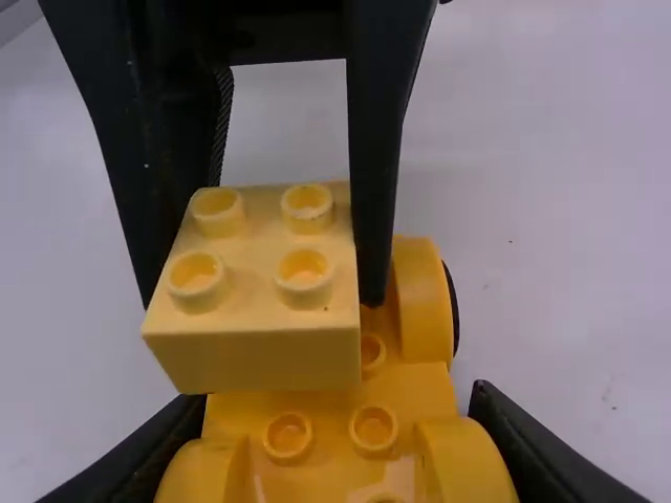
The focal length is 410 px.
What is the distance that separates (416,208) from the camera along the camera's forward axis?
0.512 ft

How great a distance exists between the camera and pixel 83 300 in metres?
0.13

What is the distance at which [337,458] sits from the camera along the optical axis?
0.07 m

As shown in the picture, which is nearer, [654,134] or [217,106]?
[217,106]

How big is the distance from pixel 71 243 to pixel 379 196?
0.13m

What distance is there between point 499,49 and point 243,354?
0.26m

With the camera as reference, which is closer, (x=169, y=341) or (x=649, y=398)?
(x=169, y=341)

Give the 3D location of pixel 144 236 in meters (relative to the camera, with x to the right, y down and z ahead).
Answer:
(-0.035, -0.004, 0.075)

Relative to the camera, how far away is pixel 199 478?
6.6cm

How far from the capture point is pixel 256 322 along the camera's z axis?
6.6 centimetres

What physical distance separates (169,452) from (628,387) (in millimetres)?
111

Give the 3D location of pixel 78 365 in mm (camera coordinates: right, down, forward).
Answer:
(-75, 32, 118)

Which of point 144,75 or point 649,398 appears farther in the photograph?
point 649,398

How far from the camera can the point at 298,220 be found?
7.7cm

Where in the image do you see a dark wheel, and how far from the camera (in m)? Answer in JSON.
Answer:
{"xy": [455, 311], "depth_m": 0.096}

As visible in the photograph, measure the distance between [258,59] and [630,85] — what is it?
0.20 m

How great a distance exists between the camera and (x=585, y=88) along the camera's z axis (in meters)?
0.21

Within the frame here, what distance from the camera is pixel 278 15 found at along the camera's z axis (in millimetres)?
107
